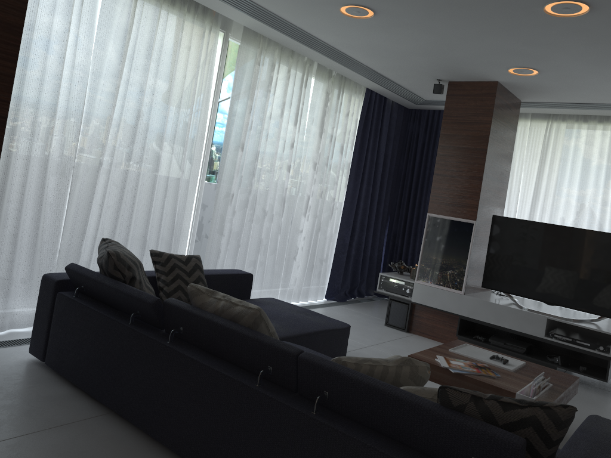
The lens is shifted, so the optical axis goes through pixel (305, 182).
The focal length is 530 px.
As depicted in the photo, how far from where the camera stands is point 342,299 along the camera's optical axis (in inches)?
250

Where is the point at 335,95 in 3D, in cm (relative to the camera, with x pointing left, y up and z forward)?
(-33, 96, 583)

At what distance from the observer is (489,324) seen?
4.75m

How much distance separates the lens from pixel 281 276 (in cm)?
547

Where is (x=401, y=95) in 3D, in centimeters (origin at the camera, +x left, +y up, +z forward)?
(-115, 104, 634)

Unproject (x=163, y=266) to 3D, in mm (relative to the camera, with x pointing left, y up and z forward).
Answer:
(927, -556, 3449)

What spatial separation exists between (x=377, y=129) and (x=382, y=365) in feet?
15.7

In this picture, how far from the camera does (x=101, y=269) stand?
285 cm

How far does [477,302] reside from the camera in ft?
15.8

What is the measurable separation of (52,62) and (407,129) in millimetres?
4743

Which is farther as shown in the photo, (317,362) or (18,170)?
(18,170)

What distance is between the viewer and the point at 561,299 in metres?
4.60

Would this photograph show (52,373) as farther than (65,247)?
No

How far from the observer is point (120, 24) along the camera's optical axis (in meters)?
3.80

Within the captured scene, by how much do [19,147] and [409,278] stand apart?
3817 millimetres

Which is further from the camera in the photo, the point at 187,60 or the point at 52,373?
the point at 187,60

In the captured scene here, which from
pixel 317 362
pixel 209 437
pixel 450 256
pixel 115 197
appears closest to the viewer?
pixel 317 362

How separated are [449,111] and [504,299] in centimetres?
190

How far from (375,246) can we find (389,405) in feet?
16.9

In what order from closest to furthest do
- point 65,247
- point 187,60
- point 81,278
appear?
point 81,278
point 65,247
point 187,60

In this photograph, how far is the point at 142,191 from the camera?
413 centimetres

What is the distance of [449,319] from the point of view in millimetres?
5028

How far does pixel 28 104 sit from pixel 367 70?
3.23 metres
